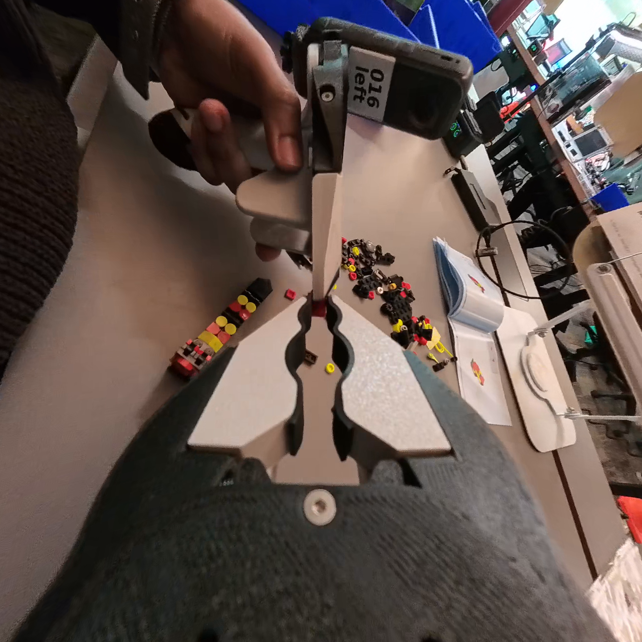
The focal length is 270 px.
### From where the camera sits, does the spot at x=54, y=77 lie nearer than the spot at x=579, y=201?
yes

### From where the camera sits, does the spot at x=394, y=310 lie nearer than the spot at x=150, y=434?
no

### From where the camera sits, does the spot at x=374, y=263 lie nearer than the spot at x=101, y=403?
no

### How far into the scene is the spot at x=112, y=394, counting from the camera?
approximately 6 in

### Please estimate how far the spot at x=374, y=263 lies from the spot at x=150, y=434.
approximately 11 in

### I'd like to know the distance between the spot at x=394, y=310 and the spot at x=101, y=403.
approximately 10 in

